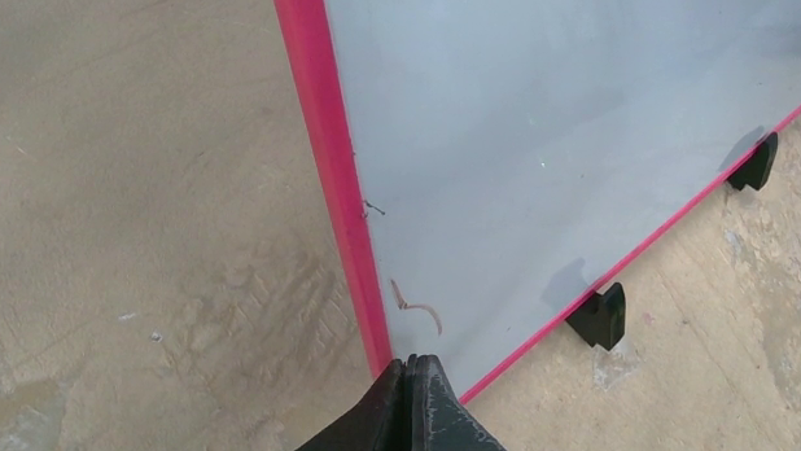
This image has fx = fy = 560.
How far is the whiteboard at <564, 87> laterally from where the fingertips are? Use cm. About 3.7 centimeters to the right.
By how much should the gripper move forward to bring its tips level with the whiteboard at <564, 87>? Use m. Close to 0.044 meters.
